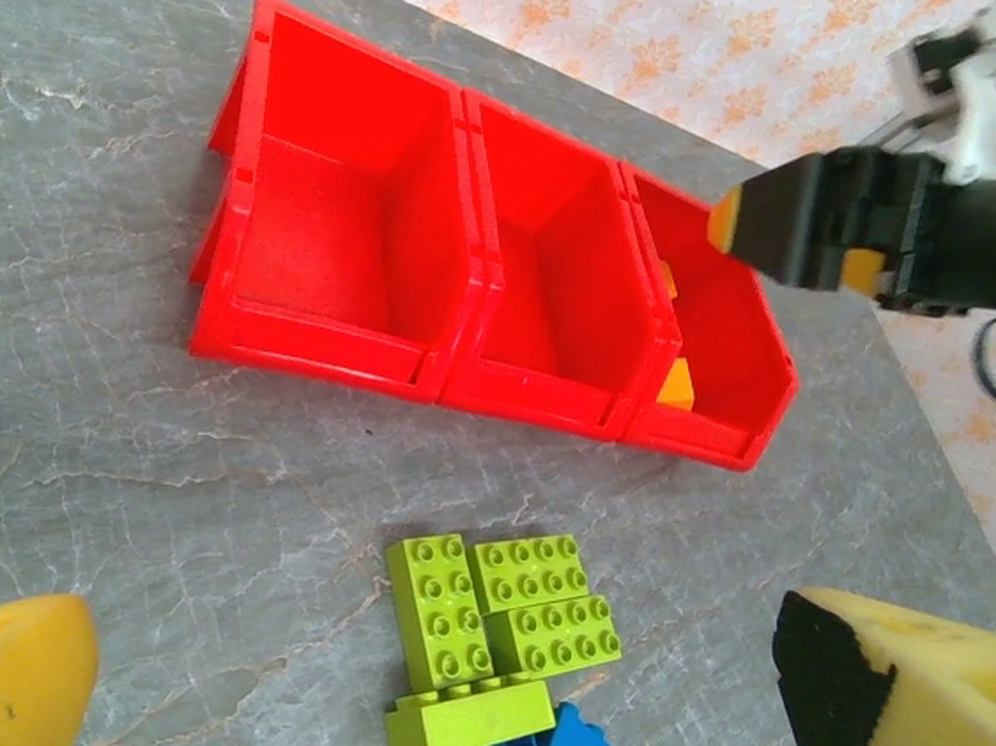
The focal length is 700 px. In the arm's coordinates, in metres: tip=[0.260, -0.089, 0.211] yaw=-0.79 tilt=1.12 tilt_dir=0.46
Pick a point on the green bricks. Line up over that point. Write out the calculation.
Green bricks: at (510, 600)
Where the gripper would land: (121, 740)
Gap right in the picture ≈ 0.153 m
Gap up in the picture ≈ 0.062 m
Picture right, in the arm's axes = (cos(yaw), sin(yaw)) = (cos(-0.79), sin(-0.79)) = (0.704, -0.710)
Picture up, in the arm's axes = (-sin(yaw), cos(yaw)) = (0.710, 0.704)
Move = gap right · picture right + gap up · picture up = 0.153 · (0.704, -0.710) + 0.062 · (0.710, 0.704) = (0.152, -0.065) m
Target = tip + move = (0.260, -0.089) + (0.152, -0.065) = (0.412, -0.154) m
Length of the move = √(0.152² + (-0.065)²) = 0.165 m
Lined up already (within 0.02 m)? 0.165 ≥ 0.02, so no
